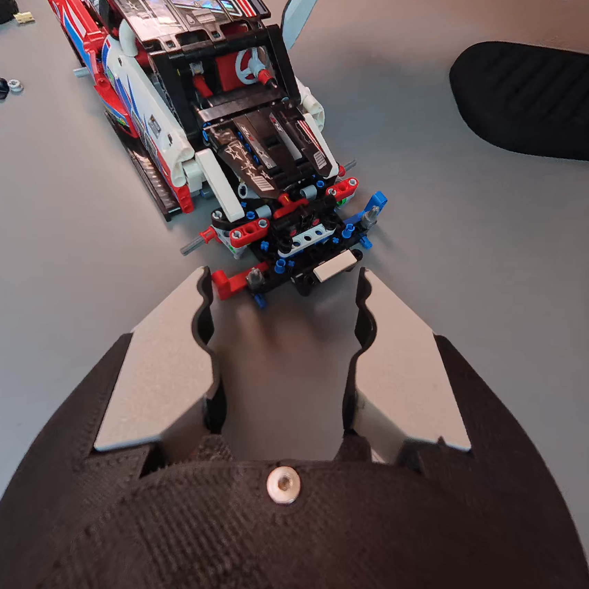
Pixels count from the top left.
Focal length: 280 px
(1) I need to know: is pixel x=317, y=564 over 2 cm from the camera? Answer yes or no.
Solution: Yes
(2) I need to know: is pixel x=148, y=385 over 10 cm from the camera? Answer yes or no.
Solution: No
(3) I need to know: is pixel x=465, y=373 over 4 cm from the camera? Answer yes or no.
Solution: Yes
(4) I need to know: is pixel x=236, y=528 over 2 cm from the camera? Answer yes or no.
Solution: Yes
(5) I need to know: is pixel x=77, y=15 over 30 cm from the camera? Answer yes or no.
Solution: No
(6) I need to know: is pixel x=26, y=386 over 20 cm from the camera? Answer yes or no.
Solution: No
